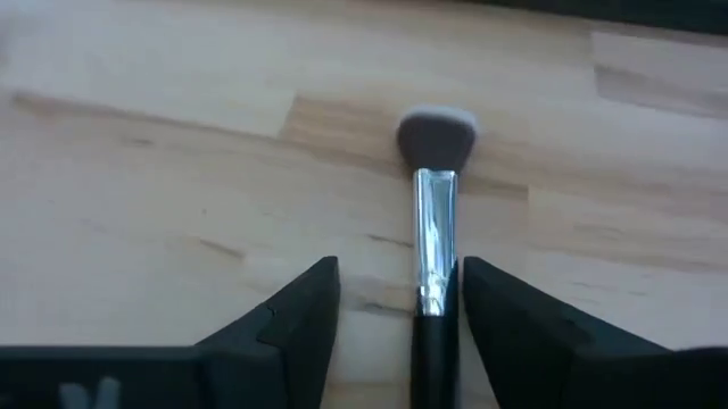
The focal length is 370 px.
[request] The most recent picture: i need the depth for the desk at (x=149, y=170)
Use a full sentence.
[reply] Measured from the camera, the desk at (x=149, y=170) is 113 mm away.
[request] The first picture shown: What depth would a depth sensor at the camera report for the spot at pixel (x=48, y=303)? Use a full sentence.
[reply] The distance from the camera to the spot at pixel (x=48, y=303) is 95 mm.
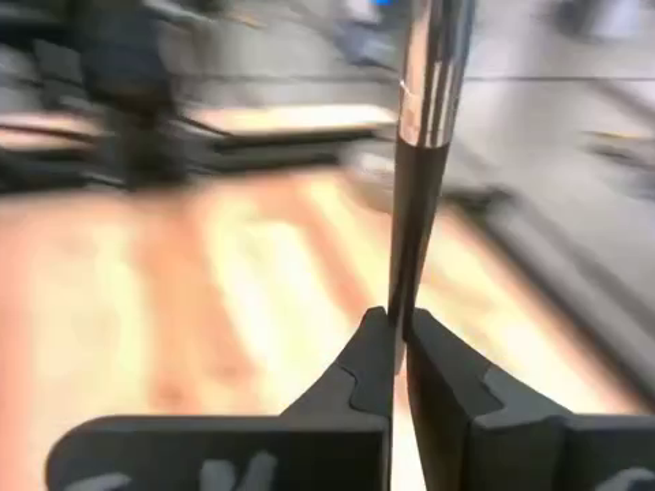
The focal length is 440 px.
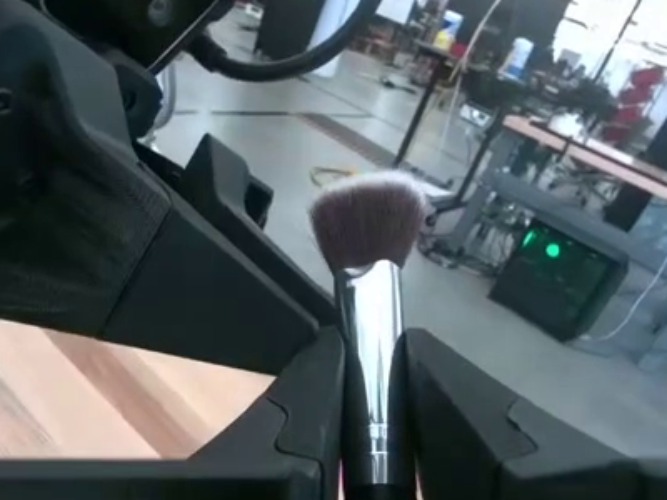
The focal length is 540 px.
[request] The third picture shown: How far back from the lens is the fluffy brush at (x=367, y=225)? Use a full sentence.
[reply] The fluffy brush at (x=367, y=225) has a depth from the camera of 102 mm.
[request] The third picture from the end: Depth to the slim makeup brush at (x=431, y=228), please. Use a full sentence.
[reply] From the lens, the slim makeup brush at (x=431, y=228) is about 95 mm away.
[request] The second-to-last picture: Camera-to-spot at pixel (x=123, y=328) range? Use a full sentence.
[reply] The spot at pixel (x=123, y=328) is at a depth of 384 mm.
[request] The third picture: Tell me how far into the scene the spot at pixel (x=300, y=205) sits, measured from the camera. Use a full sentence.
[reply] The estimated depth of the spot at pixel (x=300, y=205) from the camera is 2935 mm.
